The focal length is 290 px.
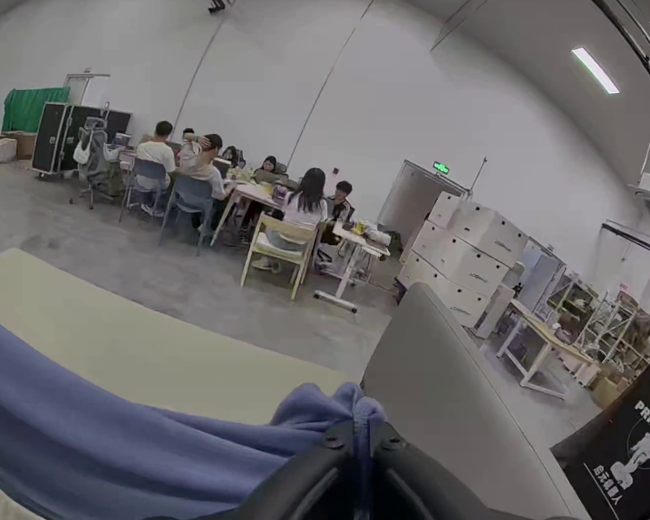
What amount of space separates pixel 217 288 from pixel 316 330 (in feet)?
3.21

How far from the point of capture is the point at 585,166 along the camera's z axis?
5235 millimetres

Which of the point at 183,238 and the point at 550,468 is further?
the point at 183,238

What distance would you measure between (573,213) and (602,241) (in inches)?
71.72

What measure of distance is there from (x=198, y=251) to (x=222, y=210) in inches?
22.63

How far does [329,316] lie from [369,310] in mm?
714

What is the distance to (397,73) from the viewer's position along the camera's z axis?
4.88 meters

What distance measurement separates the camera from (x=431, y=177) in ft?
18.20

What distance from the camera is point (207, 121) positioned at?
510.0 centimetres

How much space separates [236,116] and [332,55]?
7.126ft

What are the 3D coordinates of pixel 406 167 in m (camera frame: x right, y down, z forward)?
(1.605, -1.939, 5.553)

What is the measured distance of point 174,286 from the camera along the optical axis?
7.302 feet

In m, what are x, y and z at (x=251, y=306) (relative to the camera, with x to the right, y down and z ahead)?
(-0.640, 0.387, 2.414)

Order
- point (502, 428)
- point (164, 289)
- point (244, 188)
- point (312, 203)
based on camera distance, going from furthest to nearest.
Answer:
point (244, 188) → point (312, 203) → point (164, 289) → point (502, 428)

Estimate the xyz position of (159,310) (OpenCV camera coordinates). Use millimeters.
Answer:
(-1214, 322, 1854)

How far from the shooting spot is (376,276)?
15.902 ft

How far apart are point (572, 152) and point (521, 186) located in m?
2.04

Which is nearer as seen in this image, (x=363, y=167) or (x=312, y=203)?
(x=312, y=203)

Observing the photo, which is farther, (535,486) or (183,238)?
(183,238)

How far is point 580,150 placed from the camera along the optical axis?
511.5cm

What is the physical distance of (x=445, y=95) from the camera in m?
4.98

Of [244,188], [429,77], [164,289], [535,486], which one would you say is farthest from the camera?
[429,77]

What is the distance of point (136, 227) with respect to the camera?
3042mm
